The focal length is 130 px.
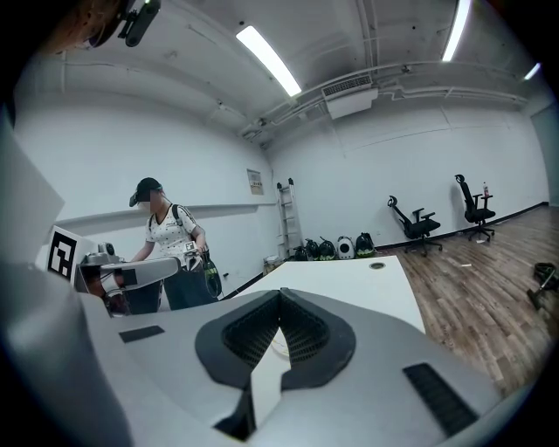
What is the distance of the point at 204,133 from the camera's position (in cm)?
177.8

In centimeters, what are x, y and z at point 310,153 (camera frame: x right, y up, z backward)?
(68.5, 156.3, -269.0)

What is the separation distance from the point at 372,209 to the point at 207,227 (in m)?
2.889

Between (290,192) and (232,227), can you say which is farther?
(290,192)

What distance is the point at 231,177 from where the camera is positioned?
2.185m

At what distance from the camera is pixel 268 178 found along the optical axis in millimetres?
3126

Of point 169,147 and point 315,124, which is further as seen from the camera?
point 315,124

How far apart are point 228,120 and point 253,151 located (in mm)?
896

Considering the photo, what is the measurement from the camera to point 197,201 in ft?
5.330

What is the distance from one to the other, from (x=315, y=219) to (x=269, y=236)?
3.561 ft

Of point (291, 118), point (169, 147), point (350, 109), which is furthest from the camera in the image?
point (291, 118)

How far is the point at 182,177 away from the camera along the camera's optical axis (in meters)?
1.459

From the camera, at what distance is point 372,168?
2111 millimetres

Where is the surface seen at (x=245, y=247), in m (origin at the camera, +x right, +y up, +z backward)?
(-0.611, -0.436, -2.330)

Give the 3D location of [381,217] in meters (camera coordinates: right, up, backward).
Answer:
(1.935, 0.108, -2.154)

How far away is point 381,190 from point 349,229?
3.178ft

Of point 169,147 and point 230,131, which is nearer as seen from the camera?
point 169,147

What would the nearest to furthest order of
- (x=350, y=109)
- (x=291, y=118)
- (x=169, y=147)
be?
(x=169, y=147), (x=350, y=109), (x=291, y=118)

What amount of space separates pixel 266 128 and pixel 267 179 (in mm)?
1167

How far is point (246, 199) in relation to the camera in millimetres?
2408

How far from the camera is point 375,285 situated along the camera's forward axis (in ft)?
1.161

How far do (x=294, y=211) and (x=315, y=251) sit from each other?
998 mm

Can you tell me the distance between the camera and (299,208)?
3.007 metres
